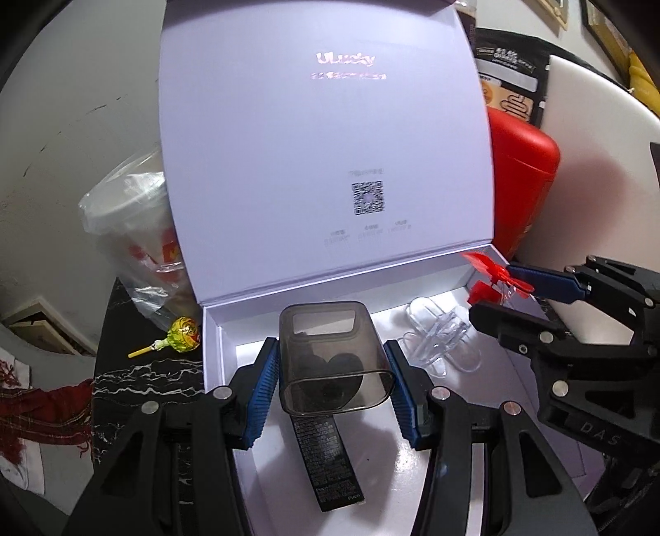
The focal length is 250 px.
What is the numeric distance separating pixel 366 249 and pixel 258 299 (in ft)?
0.238

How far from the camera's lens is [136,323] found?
19.3 centimetres

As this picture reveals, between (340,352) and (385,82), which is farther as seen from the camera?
(385,82)

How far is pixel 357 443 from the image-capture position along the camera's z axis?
5.43 inches

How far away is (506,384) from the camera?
0.155m

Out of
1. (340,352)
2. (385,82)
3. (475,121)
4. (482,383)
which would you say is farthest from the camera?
(482,383)

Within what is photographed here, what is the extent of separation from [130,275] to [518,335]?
0.749ft

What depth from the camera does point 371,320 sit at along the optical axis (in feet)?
0.383

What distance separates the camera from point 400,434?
14.0 cm

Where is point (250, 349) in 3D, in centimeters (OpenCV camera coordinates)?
(-5.9, 5.3, 17.8)

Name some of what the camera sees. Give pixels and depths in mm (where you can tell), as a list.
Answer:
- red canister (520, 177): 146 mm
- lollipop (182, 336): 166 mm
- slim black carton (330, 462): 115 mm
- open white gift box (433, 272): 181 mm
- white foam board (598, 165)
- smoky grey see-through cover (330, 330)

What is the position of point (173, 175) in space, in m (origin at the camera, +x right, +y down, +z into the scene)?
(-0.084, -0.056, 0.110)

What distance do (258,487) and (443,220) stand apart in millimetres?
213

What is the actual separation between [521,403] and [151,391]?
0.986ft

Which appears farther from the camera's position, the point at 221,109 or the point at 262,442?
the point at 262,442

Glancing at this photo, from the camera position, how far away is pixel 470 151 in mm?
144

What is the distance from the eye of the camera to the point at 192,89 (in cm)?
9.4

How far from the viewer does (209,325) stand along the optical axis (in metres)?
0.140
